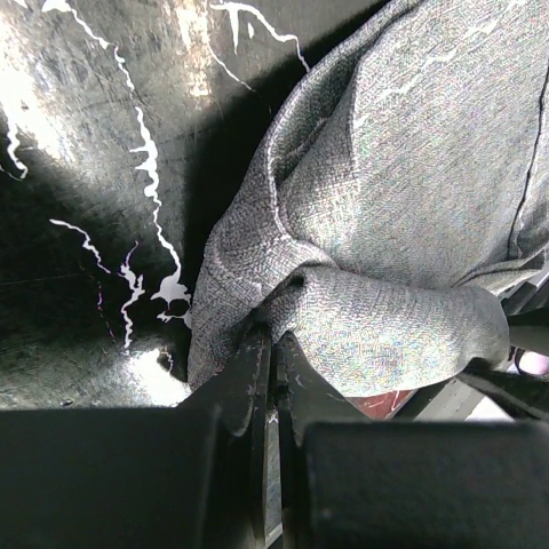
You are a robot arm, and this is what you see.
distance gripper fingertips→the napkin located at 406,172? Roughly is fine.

My estimate: 8 centimetres.

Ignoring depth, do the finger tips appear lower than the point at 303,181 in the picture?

Yes.

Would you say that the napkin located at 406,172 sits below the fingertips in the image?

No.

